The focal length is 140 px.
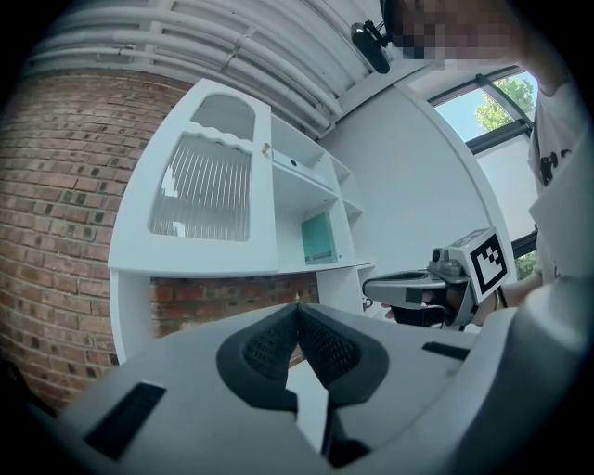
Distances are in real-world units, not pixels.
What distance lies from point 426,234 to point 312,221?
78.4 centimetres

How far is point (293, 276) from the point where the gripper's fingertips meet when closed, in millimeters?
651

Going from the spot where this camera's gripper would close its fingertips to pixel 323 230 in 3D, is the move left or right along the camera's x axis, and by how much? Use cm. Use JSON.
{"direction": "right", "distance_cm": 12.2}

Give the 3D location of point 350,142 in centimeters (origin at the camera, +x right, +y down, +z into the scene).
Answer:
(55.5, -96.9, 127.1)

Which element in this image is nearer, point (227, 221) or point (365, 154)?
point (227, 221)

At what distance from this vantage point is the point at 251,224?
283 mm

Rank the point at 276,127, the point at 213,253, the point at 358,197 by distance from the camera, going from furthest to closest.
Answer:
the point at 358,197 > the point at 276,127 > the point at 213,253

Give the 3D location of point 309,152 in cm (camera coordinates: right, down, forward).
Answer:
(7.0, -48.5, 76.0)

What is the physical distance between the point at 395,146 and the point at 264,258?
4.460 ft

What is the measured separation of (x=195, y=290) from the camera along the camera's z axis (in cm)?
42.5

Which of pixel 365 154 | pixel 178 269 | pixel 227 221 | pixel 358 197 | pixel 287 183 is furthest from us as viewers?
pixel 365 154

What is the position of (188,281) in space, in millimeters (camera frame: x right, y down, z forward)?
(-395, 173, 420)

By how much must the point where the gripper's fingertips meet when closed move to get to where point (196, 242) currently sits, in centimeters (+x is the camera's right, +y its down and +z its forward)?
(-17.8, -3.9, 9.6)

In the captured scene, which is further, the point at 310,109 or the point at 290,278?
the point at 310,109

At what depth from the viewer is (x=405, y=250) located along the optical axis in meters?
0.841

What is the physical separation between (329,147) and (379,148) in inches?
24.14

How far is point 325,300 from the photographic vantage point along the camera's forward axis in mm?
700

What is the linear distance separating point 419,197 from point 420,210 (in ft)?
0.316

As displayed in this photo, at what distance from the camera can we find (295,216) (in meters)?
0.783

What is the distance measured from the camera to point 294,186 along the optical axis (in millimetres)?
530

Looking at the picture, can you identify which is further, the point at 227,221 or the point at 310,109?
the point at 310,109

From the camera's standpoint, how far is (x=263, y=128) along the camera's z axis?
39.5 cm

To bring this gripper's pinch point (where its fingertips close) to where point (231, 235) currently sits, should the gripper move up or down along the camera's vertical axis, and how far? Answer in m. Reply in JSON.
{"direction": "up", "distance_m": 0.052}

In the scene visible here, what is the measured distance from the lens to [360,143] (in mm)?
1180

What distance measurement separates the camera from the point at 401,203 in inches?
34.99

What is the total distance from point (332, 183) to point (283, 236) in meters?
0.391

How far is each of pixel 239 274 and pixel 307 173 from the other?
1.466ft
